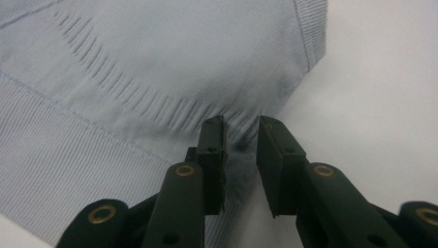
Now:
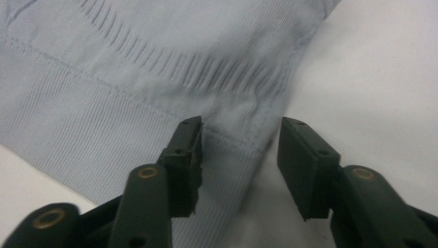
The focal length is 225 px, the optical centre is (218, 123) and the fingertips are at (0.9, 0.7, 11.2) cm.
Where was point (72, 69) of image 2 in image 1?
[46, 100]
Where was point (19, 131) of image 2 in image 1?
out of view
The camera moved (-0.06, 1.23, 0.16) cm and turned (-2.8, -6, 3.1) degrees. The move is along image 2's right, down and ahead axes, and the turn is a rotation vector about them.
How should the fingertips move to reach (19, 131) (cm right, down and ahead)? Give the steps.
Match in image 1: out of view, so can't triangulate
Depth by eye ~ 12.5 cm
Right of the camera ~ -11.2 cm
Down from the camera ~ 0.4 cm
From the fingertips = (right, down, depth) - fingertips = (-11.2, 0.4, 12.5) - (0.9, 0.7, 11.2) = (-12.1, -0.3, 1.3) cm
Would the fingertips close on that exact spot? no
